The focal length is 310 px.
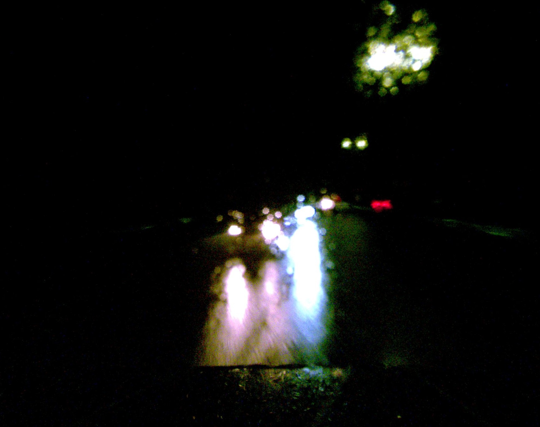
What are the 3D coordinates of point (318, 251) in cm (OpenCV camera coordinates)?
(159, 124, 1031)

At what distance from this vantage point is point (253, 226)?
33.0ft

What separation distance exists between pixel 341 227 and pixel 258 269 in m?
10.2

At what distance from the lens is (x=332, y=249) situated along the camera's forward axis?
10.4 meters

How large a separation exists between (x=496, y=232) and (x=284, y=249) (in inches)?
232

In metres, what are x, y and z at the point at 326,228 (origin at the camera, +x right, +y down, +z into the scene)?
(3.36, 0.90, 18.72)

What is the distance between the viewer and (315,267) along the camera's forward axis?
25.8ft

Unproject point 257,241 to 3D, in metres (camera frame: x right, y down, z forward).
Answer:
(-0.39, 0.87, 9.49)

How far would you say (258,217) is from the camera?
32.7 ft

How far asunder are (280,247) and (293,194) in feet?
184

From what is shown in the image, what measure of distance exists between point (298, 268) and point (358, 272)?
1391 mm

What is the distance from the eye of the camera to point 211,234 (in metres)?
17.1

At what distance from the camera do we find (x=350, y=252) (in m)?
9.76

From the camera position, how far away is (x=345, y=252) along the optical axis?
982cm

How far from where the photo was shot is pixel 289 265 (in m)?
8.14

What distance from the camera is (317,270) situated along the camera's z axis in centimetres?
752

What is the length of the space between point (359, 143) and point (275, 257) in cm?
4260

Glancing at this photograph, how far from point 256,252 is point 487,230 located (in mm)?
6410
